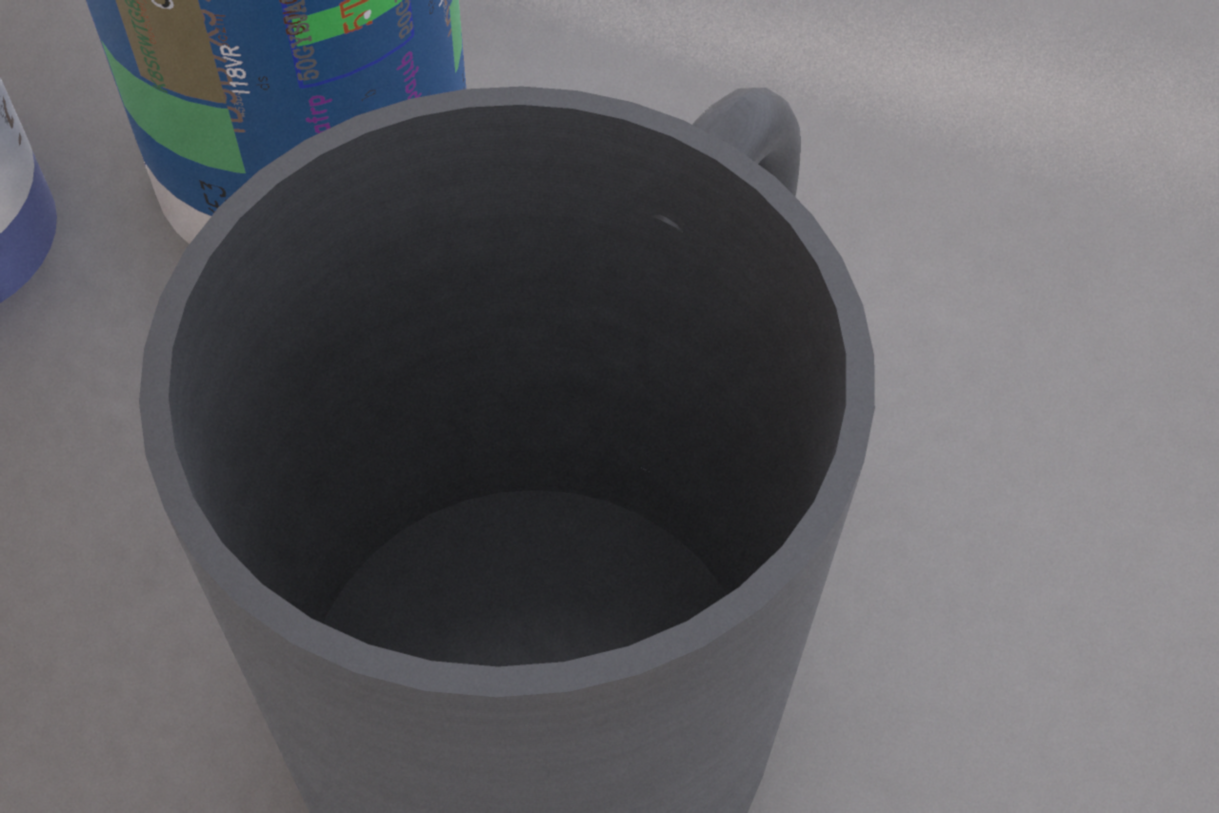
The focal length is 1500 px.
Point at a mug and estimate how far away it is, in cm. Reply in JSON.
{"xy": [516, 447], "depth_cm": 24.5}
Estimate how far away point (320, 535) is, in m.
0.228
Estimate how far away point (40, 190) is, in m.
0.283
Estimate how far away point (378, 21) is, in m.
0.242
